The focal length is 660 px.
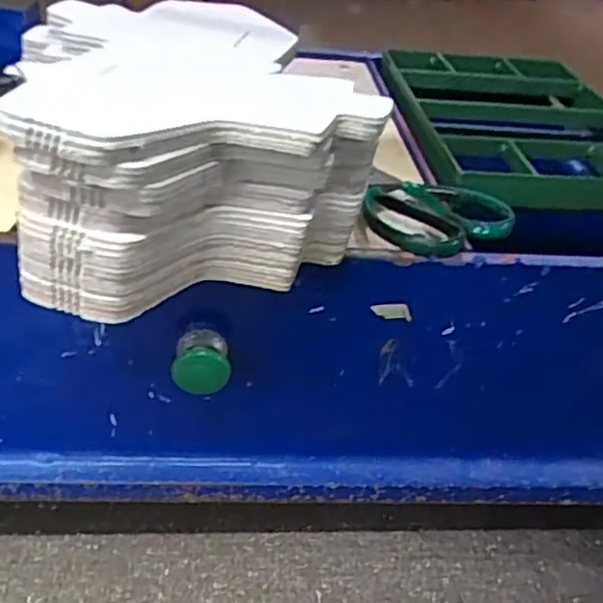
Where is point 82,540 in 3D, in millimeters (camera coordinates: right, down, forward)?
(-198, 216, 561)

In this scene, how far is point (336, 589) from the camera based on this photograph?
1.769 ft

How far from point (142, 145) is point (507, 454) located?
0.42 meters

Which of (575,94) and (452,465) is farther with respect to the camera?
(575,94)

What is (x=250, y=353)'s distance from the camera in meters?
0.46

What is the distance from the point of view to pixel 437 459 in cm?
54.2

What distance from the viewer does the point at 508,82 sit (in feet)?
2.32

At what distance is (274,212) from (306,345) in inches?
5.28

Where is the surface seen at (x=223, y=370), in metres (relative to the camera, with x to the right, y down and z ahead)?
(-0.052, 0.047, 0.428)

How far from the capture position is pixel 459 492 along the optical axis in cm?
53.5

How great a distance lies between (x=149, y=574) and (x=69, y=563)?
0.237 feet

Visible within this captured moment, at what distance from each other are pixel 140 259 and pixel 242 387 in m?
0.18

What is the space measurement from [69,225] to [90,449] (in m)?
0.24

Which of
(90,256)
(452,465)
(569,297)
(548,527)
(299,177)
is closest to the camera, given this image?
(90,256)

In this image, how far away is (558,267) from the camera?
0.44m

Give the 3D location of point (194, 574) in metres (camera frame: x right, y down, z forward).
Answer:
(-0.094, 0.238, 0.543)

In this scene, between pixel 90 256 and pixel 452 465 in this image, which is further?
pixel 452 465

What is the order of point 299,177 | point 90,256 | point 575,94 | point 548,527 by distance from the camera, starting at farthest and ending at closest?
point 575,94
point 548,527
point 299,177
point 90,256

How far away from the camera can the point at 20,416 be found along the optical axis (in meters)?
0.48

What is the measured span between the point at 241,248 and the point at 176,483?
0.23 metres

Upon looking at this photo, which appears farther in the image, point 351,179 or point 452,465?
point 452,465

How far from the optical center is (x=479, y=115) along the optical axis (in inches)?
26.13

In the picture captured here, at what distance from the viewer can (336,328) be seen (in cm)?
45.3
